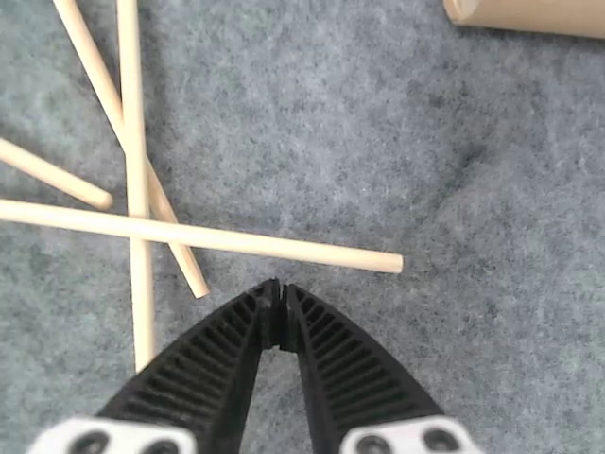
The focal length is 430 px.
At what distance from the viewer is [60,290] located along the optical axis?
128 millimetres

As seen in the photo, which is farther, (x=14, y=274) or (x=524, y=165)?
(x=524, y=165)

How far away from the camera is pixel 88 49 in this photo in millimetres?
125

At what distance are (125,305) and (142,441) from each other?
6.9cm

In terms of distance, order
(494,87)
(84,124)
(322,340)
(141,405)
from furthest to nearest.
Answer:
(494,87)
(84,124)
(322,340)
(141,405)

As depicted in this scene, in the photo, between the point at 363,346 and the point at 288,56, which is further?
the point at 288,56

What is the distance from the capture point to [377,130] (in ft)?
0.494

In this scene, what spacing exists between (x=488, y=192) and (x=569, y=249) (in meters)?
0.040

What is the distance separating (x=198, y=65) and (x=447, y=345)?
5.04 inches

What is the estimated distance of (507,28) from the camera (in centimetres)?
14.5

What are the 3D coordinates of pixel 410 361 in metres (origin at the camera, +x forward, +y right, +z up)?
(0.150, 0.035, -0.047)

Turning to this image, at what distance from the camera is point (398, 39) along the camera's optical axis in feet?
0.501

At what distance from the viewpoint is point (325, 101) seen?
0.483 feet

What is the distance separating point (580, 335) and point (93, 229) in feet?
0.572

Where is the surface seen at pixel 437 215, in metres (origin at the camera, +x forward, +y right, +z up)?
(0.153, 0.045, 0.004)

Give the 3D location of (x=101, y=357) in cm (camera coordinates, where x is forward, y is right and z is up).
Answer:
(13.1, -6.4, -4.0)

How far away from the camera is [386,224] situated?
0.491 ft

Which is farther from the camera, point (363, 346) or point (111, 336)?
point (111, 336)

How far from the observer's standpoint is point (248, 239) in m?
0.118

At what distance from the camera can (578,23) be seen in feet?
0.439

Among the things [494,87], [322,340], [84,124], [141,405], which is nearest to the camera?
[141,405]

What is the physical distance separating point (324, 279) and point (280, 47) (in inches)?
3.13

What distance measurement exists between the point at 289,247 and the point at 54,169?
0.070 meters
